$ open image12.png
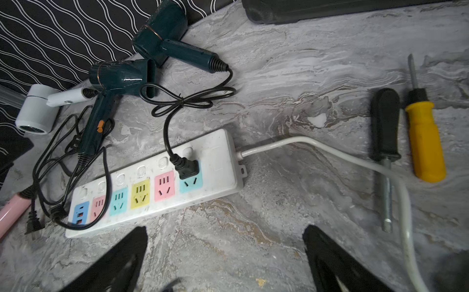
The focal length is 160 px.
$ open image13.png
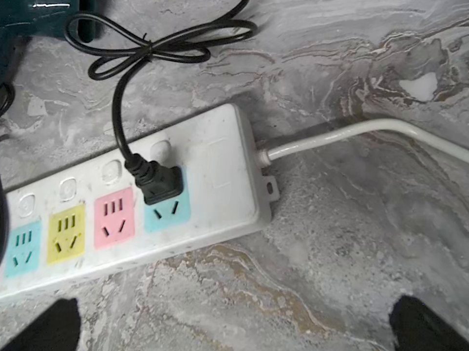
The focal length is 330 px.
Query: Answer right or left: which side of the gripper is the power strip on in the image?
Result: Left
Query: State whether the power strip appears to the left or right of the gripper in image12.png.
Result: Left
